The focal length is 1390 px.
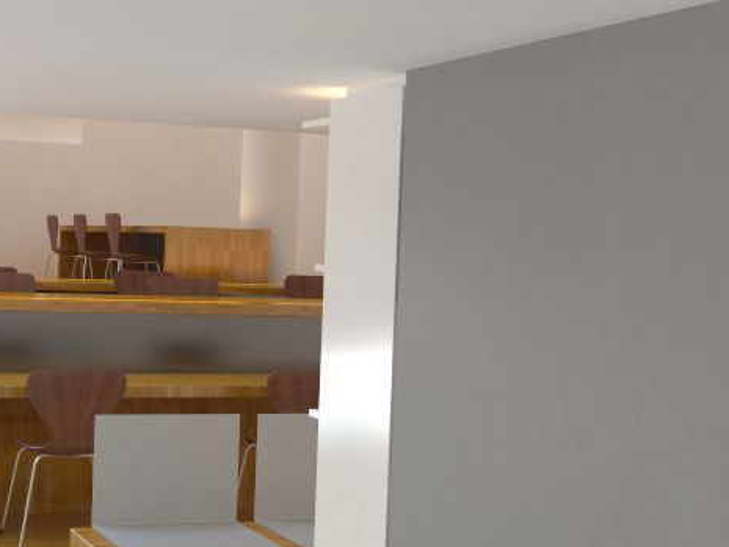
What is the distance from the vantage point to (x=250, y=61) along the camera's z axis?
2.70m

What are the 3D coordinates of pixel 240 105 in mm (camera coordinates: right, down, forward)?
(-318, -432, 3564)

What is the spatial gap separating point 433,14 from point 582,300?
1.65 ft

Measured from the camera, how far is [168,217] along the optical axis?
1322cm

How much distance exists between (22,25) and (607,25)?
0.95m

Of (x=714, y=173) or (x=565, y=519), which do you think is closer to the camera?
(x=714, y=173)

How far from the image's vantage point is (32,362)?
5.89 meters

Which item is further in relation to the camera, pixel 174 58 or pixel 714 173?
pixel 174 58

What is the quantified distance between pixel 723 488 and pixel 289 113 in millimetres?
2065

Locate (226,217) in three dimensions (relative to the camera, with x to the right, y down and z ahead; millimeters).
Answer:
(-1342, -550, 13477)

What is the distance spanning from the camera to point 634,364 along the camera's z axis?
2106 millimetres

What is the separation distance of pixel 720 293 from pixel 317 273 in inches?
451

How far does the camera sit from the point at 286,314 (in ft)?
21.0

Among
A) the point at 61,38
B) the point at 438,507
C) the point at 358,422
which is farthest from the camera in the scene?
the point at 358,422

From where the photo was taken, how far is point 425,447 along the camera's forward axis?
2666 mm

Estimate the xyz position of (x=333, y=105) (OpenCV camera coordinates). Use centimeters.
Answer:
(-7, -37, 309)

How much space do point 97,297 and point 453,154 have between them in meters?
4.13

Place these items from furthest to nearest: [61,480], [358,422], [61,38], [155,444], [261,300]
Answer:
[261,300] → [61,480] → [155,444] → [358,422] → [61,38]

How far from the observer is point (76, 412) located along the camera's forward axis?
518cm

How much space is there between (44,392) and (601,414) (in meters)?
3.34

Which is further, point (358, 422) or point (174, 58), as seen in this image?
point (358, 422)

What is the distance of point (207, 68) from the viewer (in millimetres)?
2806

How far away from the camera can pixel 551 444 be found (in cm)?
229
